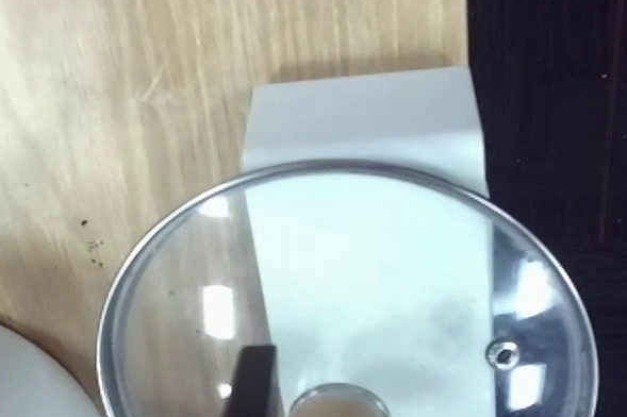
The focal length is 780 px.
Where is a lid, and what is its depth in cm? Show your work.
Pixel: (346, 262)
Opposite edges: (122, 268), (593, 410)
Span in the image = sqrt((593 - 122)**2 + (410 - 268)**2) = 492 px
True span ~ 16.2 cm
Distance = focal length * true span / span in the image = 780 * 16.2 / 492 = 25.7 cm
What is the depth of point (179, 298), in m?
0.268
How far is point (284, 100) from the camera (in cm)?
26.7
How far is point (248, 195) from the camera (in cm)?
23.8
